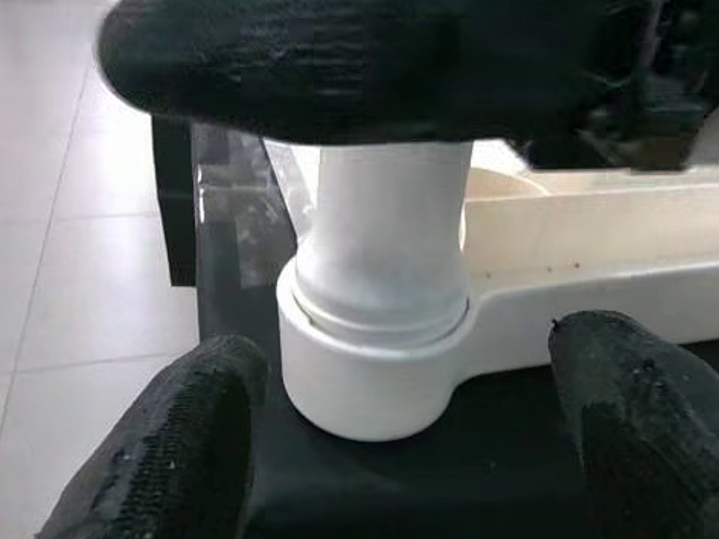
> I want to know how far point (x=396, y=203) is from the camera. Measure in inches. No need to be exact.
6 in
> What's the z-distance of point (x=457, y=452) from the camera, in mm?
184 mm
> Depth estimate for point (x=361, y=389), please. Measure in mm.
170 mm
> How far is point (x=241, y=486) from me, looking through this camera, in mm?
85 mm
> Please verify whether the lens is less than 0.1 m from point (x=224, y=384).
Yep
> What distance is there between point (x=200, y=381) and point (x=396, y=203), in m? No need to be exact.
0.07 m
